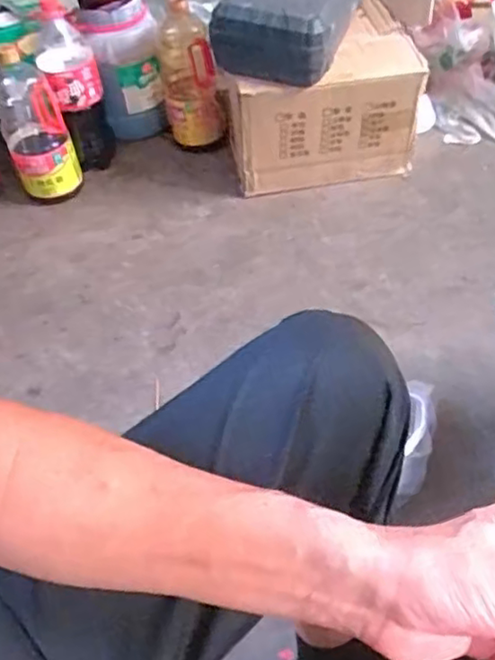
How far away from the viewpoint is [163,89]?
124.1 cm

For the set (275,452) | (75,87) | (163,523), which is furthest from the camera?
(75,87)

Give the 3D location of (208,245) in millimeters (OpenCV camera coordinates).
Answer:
(-66, -147, 1123)

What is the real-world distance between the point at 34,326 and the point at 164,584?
797mm

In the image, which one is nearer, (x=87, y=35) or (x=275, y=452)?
(x=275, y=452)

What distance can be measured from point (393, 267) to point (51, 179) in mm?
634

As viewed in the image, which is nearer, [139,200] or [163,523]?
[163,523]

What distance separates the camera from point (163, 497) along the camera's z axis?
0.324 metres

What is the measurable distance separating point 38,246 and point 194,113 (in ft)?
1.282

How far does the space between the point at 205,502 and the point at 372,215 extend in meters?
0.884

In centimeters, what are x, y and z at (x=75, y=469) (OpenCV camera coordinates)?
(-8.7, 7.1, 32.9)

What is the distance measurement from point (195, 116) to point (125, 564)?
1.062 m

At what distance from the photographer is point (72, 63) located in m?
1.163

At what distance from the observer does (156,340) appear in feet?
3.334

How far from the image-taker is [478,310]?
990mm

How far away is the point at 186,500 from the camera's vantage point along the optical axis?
1.050 feet

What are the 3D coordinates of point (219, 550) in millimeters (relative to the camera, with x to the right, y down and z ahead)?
(-13, 107, 310)

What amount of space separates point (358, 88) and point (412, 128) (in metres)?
0.135

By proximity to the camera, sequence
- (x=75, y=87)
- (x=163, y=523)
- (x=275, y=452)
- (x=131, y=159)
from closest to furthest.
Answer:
1. (x=163, y=523)
2. (x=275, y=452)
3. (x=75, y=87)
4. (x=131, y=159)

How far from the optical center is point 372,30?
110.0cm

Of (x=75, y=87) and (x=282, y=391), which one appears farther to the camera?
(x=75, y=87)

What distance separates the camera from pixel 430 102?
1322 millimetres

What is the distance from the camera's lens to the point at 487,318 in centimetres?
97.5
